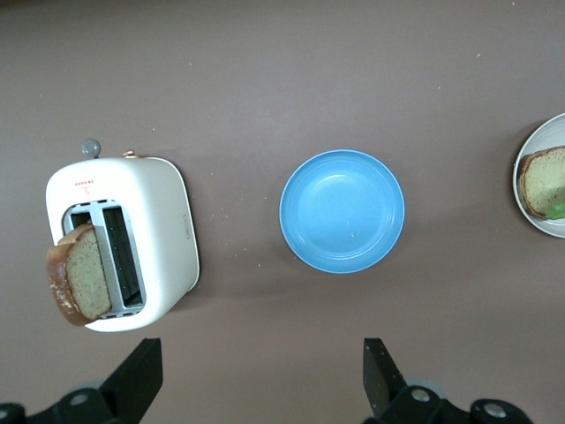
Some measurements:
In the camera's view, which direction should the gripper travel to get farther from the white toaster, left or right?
right

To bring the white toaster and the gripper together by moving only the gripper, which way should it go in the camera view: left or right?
left

